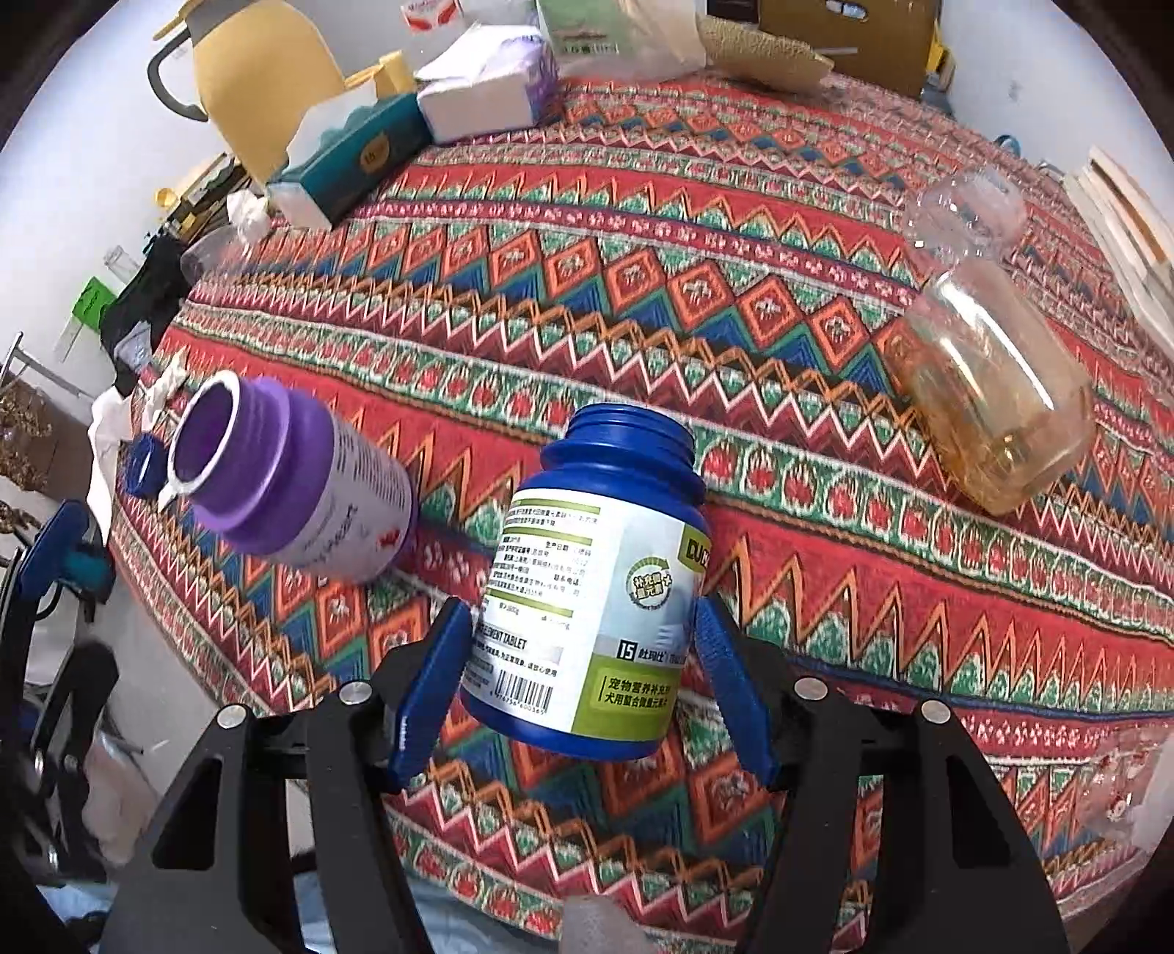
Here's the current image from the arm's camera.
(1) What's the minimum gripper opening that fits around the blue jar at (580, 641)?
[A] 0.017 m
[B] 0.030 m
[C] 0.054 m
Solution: C
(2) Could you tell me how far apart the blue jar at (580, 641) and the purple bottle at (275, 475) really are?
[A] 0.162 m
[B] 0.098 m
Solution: B
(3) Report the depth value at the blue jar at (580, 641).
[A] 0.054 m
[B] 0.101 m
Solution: B
